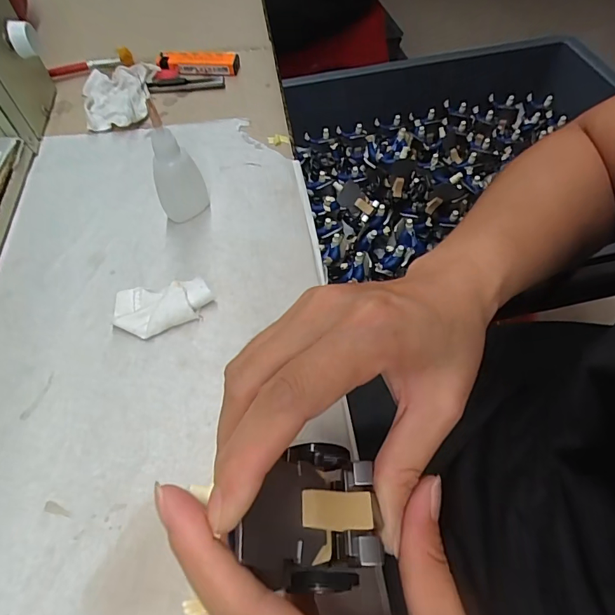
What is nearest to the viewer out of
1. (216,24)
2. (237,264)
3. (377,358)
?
(377,358)

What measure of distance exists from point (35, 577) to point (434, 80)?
2.480ft

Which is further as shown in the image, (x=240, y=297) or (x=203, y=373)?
(x=240, y=297)

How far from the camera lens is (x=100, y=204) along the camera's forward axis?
33.2cm

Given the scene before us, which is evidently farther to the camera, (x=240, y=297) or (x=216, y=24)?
(x=216, y=24)

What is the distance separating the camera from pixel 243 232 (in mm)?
313

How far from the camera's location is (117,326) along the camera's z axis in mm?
268

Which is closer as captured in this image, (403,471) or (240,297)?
(403,471)

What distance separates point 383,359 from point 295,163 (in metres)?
0.26

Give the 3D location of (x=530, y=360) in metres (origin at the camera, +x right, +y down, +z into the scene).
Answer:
(0.142, 0.034, 0.274)

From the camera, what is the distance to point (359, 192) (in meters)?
0.58

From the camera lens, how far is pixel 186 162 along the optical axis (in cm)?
29.1

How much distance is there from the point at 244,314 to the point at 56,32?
58.1 centimetres

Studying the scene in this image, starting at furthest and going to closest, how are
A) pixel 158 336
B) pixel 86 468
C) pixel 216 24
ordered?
pixel 216 24 → pixel 158 336 → pixel 86 468

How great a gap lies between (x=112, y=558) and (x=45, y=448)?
0.235ft

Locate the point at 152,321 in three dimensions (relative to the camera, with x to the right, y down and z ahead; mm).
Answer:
(-95, 9, 265)

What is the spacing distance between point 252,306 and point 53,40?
58.3 centimetres

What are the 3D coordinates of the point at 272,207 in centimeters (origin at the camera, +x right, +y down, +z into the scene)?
(-2.6, -7.5, 32.4)

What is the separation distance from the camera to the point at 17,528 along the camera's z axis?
0.694ft

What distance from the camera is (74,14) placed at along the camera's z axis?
0.58 m

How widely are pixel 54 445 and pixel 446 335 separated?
0.21 meters

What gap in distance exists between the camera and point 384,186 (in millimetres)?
563

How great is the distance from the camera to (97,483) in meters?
0.22
